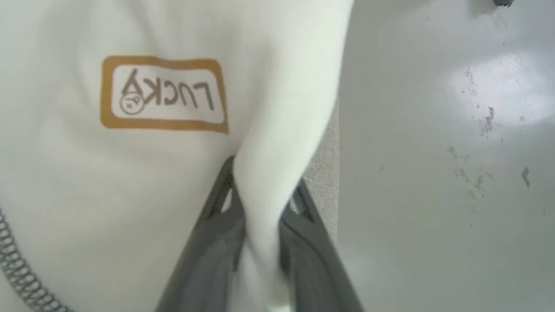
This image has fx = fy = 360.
the shiny pale floor at <435, 235> depth (centimetres): 84.8
Euclidean distance the spot at pixel <464, 11> to the shiny pale floor at <435, 235> (centimetres): 65.3
depth at the spot at pixel <505, 114> (centimetres): 107.8
viewer distance to the spot at pixel <367, 138> (centimetres): 77.8
the spot at pixel <464, 11>/the spot at pixel <438, 294> closer to camera: spot at pixel <438, 294>
